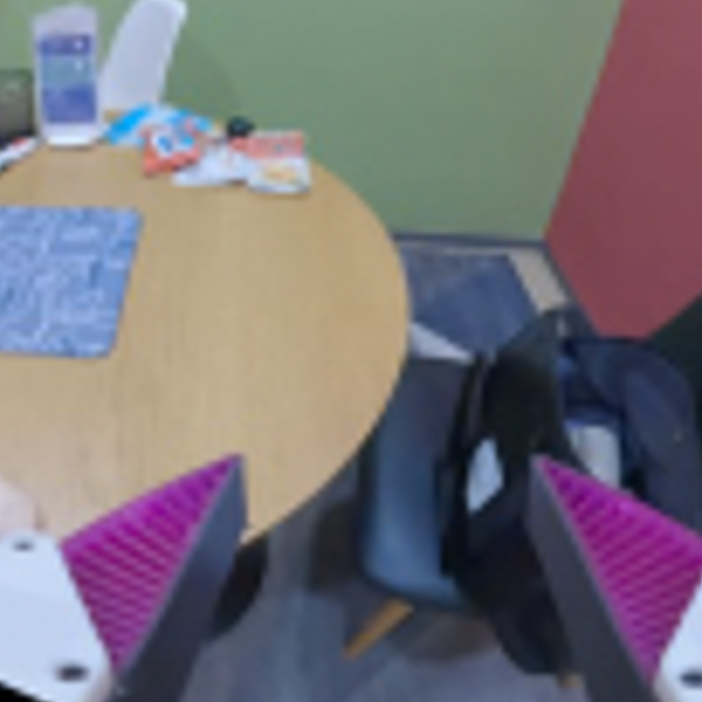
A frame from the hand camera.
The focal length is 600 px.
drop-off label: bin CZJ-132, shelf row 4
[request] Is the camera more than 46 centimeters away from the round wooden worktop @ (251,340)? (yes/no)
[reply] Yes.
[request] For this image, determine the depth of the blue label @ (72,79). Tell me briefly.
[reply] 73.4 centimeters from the camera.
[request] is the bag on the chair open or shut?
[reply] open
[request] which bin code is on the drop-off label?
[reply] bin CZJ-132
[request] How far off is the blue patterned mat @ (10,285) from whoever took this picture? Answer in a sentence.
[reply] The camera is 57.4 centimeters from the blue patterned mat @ (10,285).
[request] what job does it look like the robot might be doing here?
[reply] unclear, maybe tidying up
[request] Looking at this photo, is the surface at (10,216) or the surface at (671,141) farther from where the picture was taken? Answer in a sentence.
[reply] The surface at (671,141) is further away.
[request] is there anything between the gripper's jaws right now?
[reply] no, the jaws are apart and not holding anything.
